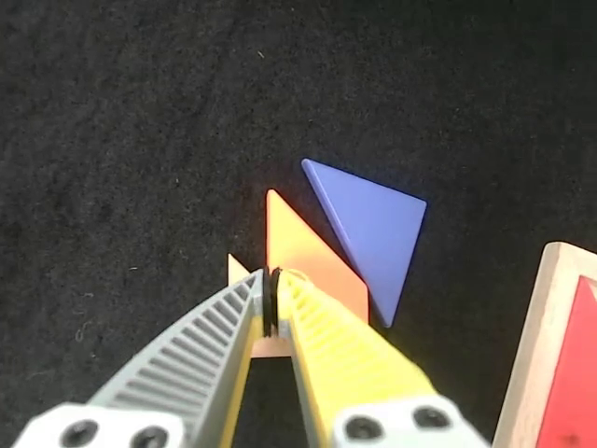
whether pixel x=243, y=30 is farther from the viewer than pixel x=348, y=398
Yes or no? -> Yes.
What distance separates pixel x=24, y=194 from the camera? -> 14.5 cm.
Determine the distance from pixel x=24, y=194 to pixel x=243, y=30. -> 9.8 cm.
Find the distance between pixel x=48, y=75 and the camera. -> 15.0 cm.
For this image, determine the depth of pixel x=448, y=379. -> 15.6 cm.
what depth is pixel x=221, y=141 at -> 15.6 cm.
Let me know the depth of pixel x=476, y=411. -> 15.6 cm.
